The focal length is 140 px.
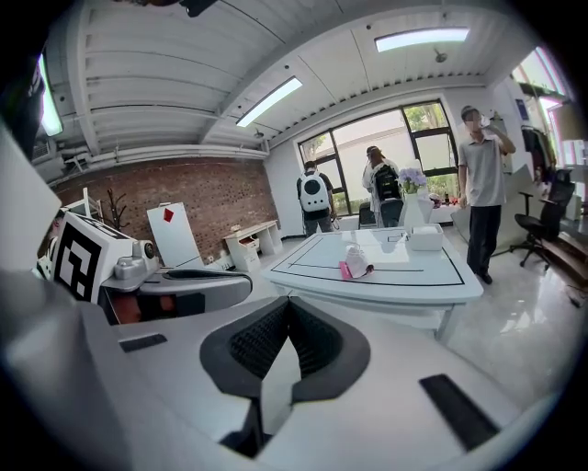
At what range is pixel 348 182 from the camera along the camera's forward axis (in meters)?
3.084

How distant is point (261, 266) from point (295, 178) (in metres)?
2.369

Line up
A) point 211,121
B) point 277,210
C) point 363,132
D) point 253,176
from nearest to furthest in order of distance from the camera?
1. point 211,121
2. point 363,132
3. point 253,176
4. point 277,210

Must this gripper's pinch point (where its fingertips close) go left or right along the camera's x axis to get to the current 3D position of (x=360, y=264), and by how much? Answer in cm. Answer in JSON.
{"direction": "right", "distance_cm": 23.4}

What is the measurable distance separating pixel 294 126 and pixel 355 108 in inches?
57.69

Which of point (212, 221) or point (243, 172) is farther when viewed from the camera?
point (243, 172)

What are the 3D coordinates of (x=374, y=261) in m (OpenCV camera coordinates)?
(0.323, 0.117, 0.482)

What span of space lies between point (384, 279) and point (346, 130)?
11.716 ft

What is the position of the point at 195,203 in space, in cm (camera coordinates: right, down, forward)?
(-186.5, -54.1, 240.7)

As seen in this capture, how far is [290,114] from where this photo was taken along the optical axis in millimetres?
2459

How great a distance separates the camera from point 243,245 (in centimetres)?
246.6

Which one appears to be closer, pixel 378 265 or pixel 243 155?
pixel 378 265

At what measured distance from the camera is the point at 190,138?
2158 millimetres

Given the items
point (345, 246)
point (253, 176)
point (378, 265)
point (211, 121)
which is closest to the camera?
point (378, 265)

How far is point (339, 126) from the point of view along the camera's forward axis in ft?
8.964

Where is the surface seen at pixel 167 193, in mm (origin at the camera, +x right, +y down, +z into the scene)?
(-2216, -681, 1997)

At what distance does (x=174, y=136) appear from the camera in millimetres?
1852

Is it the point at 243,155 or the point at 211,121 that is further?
the point at 243,155

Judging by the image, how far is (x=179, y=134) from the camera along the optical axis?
1.889m

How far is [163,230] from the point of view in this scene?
150.3cm

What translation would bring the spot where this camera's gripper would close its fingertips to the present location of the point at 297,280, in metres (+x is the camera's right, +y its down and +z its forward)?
(0.033, 0.133, 0.408)

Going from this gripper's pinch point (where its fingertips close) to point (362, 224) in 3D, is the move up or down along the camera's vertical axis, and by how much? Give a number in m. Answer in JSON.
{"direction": "up", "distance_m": 0.207}

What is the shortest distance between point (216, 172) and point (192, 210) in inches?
40.50

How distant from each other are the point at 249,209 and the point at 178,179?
1.744m

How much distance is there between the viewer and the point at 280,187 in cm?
389.3

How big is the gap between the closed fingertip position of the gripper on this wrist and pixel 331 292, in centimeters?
36.4

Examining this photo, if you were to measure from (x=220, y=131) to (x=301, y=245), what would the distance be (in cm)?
299.2
